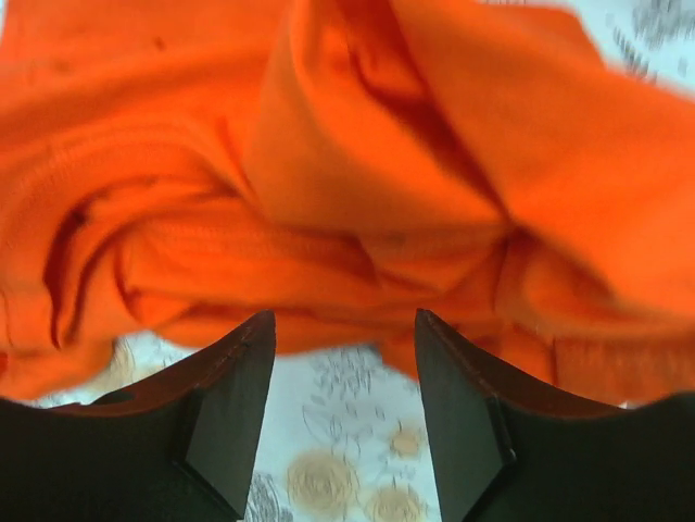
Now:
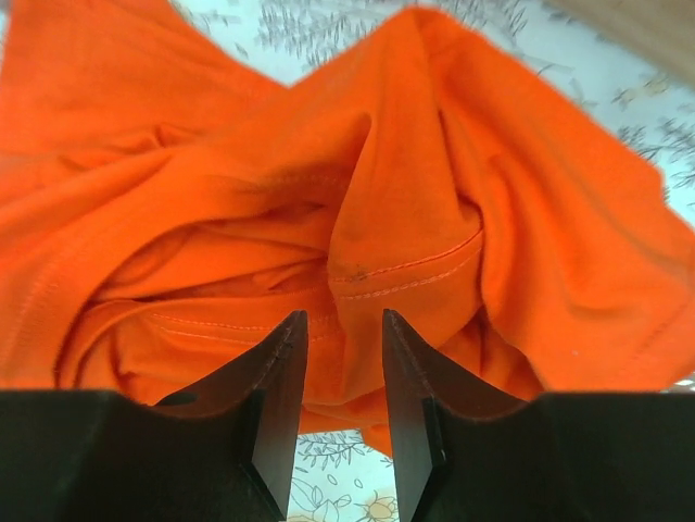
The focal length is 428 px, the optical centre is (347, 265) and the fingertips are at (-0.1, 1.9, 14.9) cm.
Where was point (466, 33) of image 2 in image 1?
out of view
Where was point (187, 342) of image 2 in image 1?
[193, 255]
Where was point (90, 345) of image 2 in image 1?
[90, 256]
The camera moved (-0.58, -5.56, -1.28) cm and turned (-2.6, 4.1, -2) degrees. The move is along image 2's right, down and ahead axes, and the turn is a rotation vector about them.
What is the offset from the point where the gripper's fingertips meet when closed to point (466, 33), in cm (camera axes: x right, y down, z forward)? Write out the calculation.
Same point in image 1: out of view, so can't triangulate
Estimated depth ≈ 17.9 cm
Right of the camera = (x - centre x) · depth / focal length = (466 - 347) · 17.9 / 428 = 5.0 cm
Down from the camera = (y - centre y) · depth / focal length = (33 - 265) · 17.9 / 428 = -9.7 cm
From the fingertips = (right, down, depth) - fingertips = (5.0, -9.7, 17.9) - (-0.1, 1.9, 14.9) = (5.1, -11.6, 3.0) cm
Between the fingers? no
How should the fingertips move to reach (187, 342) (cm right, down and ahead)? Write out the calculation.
Same point in image 1: (193, 255)
Lens distortion: small
Without the rotation = (193, 255) rotated by (2.6, -4.1, 2) degrees = (158, 229)
Parallax in y = 229 - 342 = -113 px
Pixels from centre = 229 - 265 = -36 px
Depth = (focal length · move down - pixels from centre · move ahead) / parallax = (428 · (-5.56) - (-36) · (-1.28)) / (-113) = (-2379.68 - 46.08) / (-113) = -2425.76 / (-113) = 21.5 cm
Right of the camera = (x - centre x) · depth / focal length = (187 - 347) · 21.5 / 428 = -8.0 cm
Down from the camera = (y - centre y) · depth / focal length = (342 - 265) · 21.5 / 428 = 3.9 cm
From the fingertips = (right, down, depth) - fingertips = (-8.0, 3.9, 21.5) - (-0.1, 1.9, 14.9) = (-7.9, 2.0, 6.6) cm
Between the fingers? no
